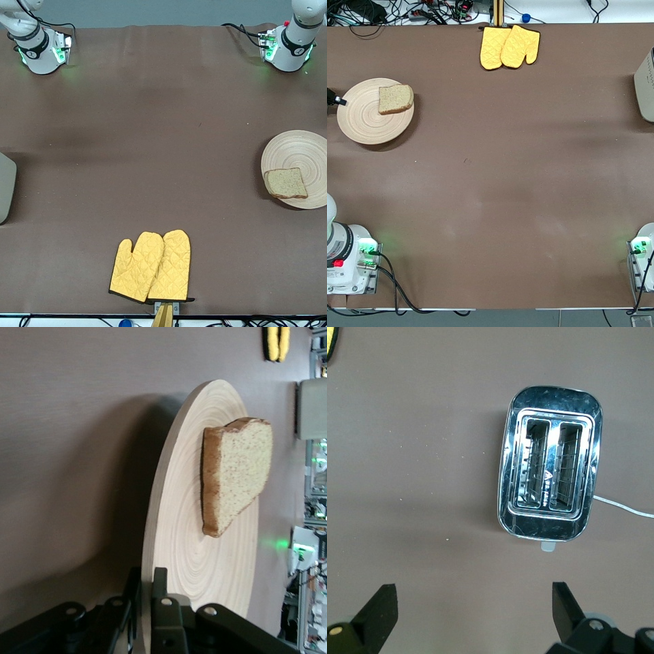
The 3D distance between the plate at (182, 531) and the bread at (236, 474) comes to 0.085 m.
The 3D distance between point (244, 548) and point (111, 471) comes to 0.239 m.
The 3D distance between point (188, 450) and point (190, 517) comes to 0.064 m.
The 3D distance between point (99, 381) and point (211, 400) comes to 0.094 m.
The difference in camera distance, the bread at (236, 474) minus point (188, 450), is 0.055 m.
Measured from the camera, point (244, 548) sits behind the plate at (182, 531) by 0.125 m.
The distance from the camera to point (30, 546) comes out to 0.140 m.
From the lens, point (211, 400) is about 0.222 m away.
